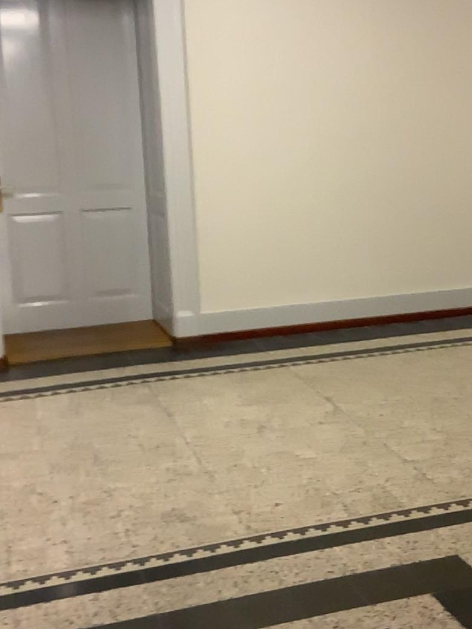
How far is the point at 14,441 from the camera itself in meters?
4.51

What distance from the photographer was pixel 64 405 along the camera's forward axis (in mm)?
4991

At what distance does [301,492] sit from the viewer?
12.4ft

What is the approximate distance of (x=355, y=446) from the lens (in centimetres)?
424

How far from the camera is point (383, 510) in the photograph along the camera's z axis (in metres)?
3.58

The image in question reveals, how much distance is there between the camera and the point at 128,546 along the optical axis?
11.2 feet

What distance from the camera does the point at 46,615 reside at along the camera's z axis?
2.99 m
